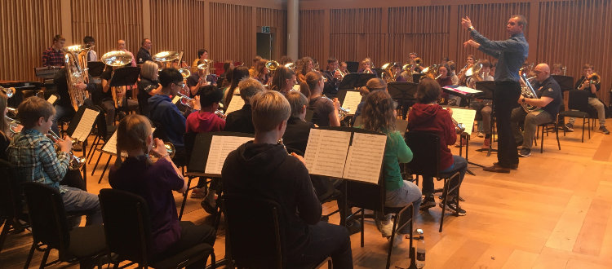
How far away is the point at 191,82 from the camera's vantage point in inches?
300

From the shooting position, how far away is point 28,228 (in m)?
3.70

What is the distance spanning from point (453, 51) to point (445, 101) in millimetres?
5696

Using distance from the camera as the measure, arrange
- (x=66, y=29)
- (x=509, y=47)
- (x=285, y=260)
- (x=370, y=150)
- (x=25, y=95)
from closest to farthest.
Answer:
(x=285, y=260) < (x=370, y=150) < (x=509, y=47) < (x=25, y=95) < (x=66, y=29)

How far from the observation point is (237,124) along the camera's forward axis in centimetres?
394

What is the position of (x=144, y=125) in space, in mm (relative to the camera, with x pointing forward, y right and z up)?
(2500, -799, 46)

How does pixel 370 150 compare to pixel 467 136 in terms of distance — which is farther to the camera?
pixel 467 136

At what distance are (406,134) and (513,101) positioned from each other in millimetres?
2289

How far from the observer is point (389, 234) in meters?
3.57

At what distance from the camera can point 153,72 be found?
575 cm

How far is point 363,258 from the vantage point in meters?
3.57

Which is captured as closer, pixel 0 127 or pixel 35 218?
pixel 35 218

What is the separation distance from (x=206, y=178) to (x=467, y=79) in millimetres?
6308

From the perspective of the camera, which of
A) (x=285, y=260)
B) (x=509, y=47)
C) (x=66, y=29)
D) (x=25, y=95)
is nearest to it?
(x=285, y=260)

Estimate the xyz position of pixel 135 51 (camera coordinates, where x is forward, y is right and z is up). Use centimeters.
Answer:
(1222, -410, 200)

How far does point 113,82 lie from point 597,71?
11.0m

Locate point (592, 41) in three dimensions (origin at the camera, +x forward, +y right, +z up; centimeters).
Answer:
(1210, 685, 221)

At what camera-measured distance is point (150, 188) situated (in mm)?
2426

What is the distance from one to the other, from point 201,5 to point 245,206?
1229 cm

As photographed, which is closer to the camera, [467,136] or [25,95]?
[467,136]

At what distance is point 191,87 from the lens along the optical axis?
7441mm

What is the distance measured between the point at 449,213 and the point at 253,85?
211cm

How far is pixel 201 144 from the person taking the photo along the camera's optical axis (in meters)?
3.44
